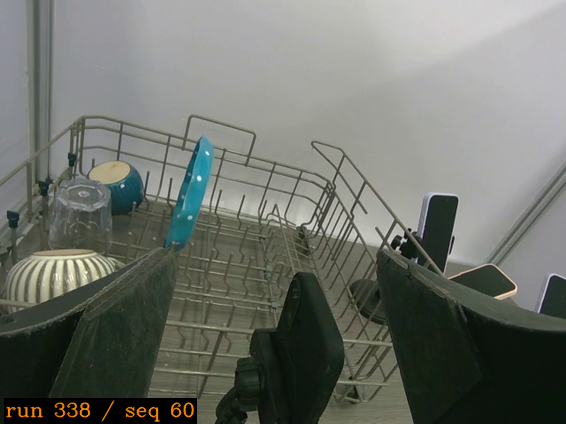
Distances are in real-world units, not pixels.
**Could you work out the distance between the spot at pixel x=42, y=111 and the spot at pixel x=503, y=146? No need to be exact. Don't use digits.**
One hundred centimetres.

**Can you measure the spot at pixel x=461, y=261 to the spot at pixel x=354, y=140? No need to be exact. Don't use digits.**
Fifty-five centimetres.

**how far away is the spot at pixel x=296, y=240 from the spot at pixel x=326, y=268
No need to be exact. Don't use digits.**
Nine centimetres.

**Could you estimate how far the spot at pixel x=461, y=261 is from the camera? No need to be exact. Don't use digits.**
One hundred three centimetres.

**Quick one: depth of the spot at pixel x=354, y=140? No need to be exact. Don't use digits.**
Seventy-seven centimetres.

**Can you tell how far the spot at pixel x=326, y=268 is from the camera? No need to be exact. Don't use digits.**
Seventy-four centimetres.

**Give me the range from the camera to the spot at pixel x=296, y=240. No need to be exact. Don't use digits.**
Seventy-eight centimetres.

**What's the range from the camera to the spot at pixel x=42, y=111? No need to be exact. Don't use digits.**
Sixty-three centimetres.

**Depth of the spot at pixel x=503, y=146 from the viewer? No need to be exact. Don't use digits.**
Eighty-three centimetres.

